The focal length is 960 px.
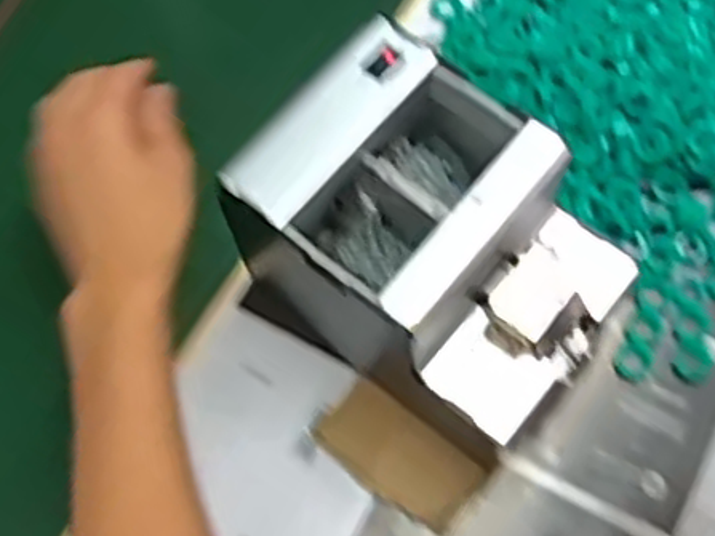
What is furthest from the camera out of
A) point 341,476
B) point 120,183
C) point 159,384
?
point 341,476

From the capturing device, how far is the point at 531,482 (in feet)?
1.80

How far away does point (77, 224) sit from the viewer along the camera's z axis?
1.610ft

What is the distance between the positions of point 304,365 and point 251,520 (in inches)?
3.80

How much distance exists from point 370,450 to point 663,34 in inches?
13.00

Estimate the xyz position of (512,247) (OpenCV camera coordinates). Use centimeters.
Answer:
(8.4, -1.1, 51.6)

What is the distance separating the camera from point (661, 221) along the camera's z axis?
0.60 meters

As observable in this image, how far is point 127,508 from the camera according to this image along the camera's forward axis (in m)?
0.42

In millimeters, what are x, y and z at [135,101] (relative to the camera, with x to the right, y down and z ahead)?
(-124, -93, 536)

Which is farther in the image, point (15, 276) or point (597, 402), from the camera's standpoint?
point (15, 276)

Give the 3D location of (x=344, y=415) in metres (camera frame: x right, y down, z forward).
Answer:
(-0.007, 0.087, 0.566)

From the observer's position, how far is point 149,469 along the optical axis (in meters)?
0.43

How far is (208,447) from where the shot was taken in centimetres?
56.6

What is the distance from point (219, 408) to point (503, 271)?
0.19 meters

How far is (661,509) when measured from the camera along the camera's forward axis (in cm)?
54.3

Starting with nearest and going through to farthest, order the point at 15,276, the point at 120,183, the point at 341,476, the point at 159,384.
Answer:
the point at 159,384 < the point at 120,183 < the point at 341,476 < the point at 15,276

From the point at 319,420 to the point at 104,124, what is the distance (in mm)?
209

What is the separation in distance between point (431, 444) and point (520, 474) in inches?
2.14

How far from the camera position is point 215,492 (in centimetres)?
55.6

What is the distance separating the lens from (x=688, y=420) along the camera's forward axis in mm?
564

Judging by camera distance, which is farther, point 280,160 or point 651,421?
point 651,421

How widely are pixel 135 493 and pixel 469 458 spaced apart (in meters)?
0.21

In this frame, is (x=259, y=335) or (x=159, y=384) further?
(x=259, y=335)
